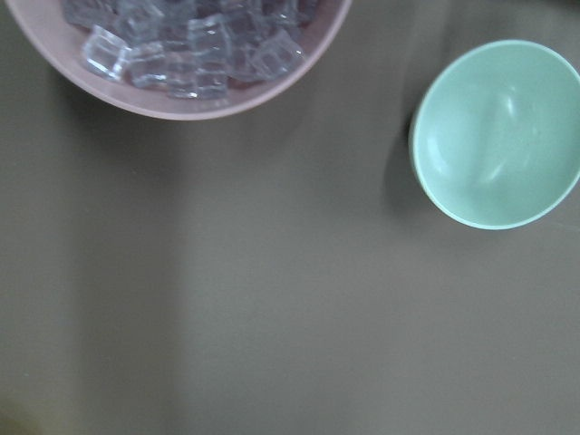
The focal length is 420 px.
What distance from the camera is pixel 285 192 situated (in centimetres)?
35.6

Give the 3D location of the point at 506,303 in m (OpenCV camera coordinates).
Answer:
(0.202, 0.082, 0.394)

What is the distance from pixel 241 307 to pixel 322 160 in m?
0.15

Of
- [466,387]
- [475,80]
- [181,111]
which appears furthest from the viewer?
[466,387]

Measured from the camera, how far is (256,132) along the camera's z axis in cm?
34.4

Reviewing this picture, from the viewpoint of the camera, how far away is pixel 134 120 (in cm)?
33.4

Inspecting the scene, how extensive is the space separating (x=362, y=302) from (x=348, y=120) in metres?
0.16

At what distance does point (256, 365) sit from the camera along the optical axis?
1.258ft

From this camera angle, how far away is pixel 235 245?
360 mm

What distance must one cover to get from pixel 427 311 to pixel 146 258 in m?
0.26

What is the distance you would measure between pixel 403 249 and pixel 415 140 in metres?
0.11

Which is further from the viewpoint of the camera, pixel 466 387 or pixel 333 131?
pixel 466 387

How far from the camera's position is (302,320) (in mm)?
379

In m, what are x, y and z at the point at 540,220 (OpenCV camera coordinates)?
(0.227, 0.004, 0.382)

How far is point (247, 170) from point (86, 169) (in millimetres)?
129

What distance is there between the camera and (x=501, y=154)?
0.35 metres

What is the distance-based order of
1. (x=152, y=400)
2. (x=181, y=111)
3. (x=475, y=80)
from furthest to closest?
(x=152, y=400), (x=475, y=80), (x=181, y=111)

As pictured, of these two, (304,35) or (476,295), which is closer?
(304,35)

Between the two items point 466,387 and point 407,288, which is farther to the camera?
point 466,387

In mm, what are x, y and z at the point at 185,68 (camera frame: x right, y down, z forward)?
(-70, -98, 279)

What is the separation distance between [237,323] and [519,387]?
11.24 inches

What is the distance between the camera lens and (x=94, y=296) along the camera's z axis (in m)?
0.36

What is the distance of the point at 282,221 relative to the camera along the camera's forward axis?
36.0 centimetres
